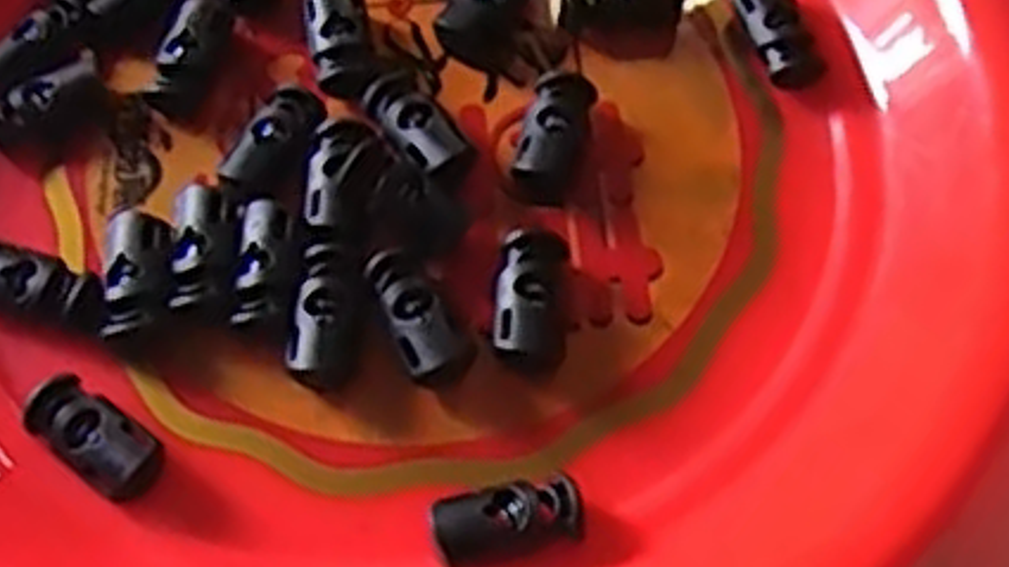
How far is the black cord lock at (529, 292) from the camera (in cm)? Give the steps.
Opposite edges: (534, 227), (526, 372)
True span ≈ 2.9 cm
Span in pixels = sqrt((534 - 526)^2 + (372 - 227)^2) = 145 px
Focal length ≈ 1340 px
Depth = focal length * true span / span in pixels = 1340 * 2.9 / 145 = 26.8 cm
